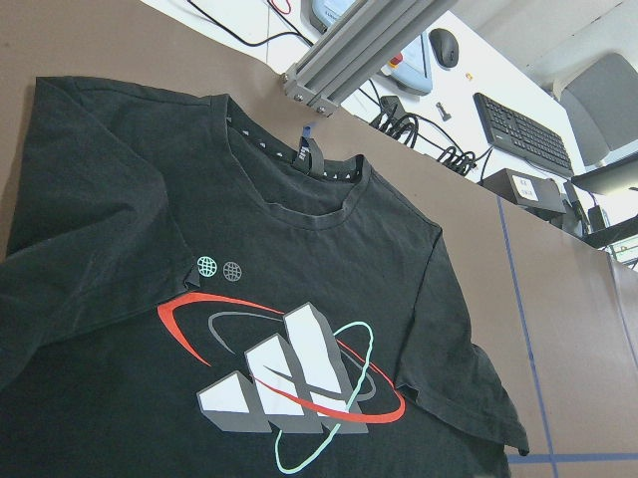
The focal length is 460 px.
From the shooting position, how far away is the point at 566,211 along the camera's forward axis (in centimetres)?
112.7

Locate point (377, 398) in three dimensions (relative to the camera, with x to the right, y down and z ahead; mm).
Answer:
(56, 152, 447)

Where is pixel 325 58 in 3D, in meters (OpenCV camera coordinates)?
(0.006, -0.189, 0.476)

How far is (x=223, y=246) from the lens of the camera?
1.311 feet

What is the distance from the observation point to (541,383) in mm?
651

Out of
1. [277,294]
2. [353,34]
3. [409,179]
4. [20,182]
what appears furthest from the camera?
[409,179]

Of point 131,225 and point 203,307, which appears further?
point 203,307

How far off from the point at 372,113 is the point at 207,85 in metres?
0.409

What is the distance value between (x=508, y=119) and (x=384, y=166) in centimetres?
74.1

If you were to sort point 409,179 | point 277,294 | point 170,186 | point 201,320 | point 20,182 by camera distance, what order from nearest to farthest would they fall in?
point 20,182 < point 201,320 < point 170,186 < point 277,294 < point 409,179

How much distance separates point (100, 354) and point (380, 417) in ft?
0.852

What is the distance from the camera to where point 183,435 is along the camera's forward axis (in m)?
0.318

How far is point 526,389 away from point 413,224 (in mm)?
276

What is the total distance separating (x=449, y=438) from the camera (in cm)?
48.9

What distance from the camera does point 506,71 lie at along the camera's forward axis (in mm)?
1371

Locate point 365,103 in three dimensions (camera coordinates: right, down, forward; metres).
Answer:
(0.080, -0.242, 0.807)

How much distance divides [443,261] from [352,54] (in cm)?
27.6

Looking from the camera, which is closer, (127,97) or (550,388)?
(127,97)

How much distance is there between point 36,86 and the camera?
34.6 centimetres

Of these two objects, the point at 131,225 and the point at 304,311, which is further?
the point at 304,311

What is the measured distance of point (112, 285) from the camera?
13.04 inches

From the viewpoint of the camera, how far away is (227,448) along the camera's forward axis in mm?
334

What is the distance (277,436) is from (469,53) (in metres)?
1.164
